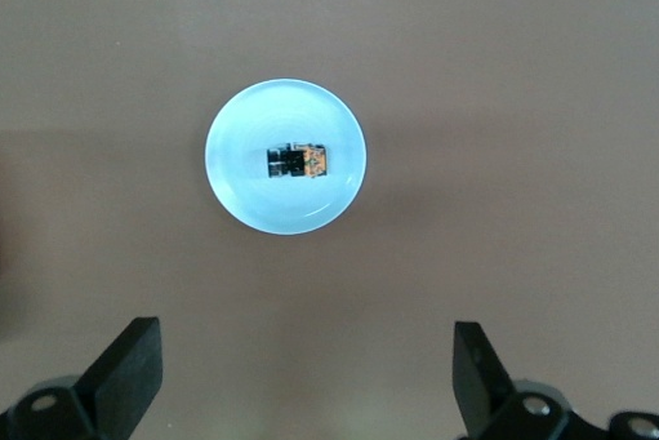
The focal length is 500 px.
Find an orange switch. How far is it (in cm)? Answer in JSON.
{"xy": [299, 160], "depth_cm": 57.6}
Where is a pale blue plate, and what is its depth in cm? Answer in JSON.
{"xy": [240, 192], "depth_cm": 59.7}
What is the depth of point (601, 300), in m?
0.677
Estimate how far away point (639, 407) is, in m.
0.720
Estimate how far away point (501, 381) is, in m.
0.115
